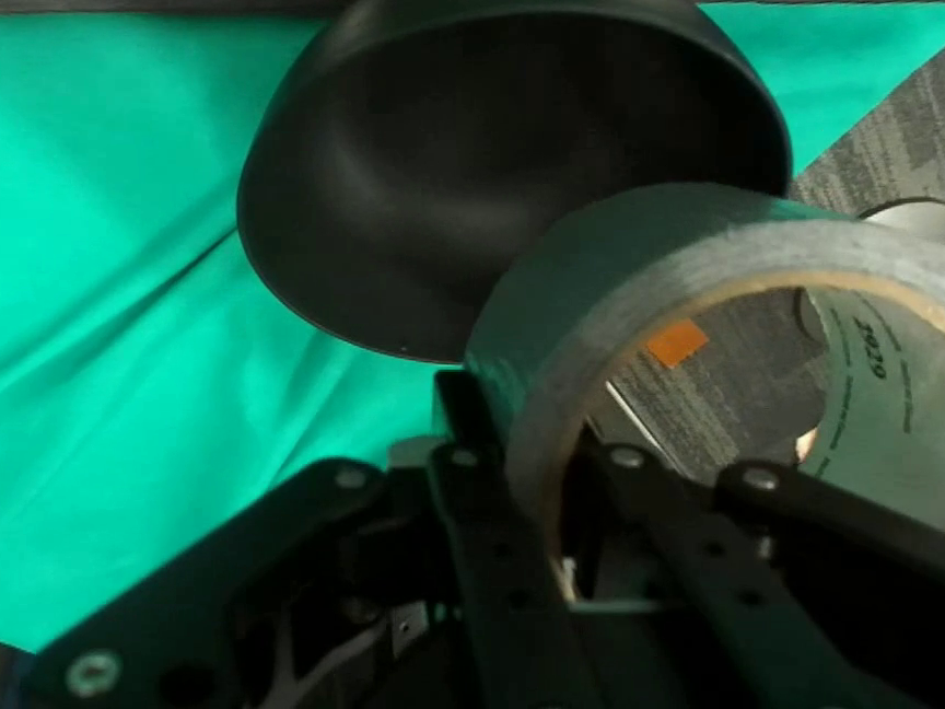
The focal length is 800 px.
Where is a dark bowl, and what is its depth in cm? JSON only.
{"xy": [523, 86], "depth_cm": 26.7}
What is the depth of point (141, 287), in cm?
31.7
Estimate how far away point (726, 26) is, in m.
0.284
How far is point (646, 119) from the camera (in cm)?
25.7
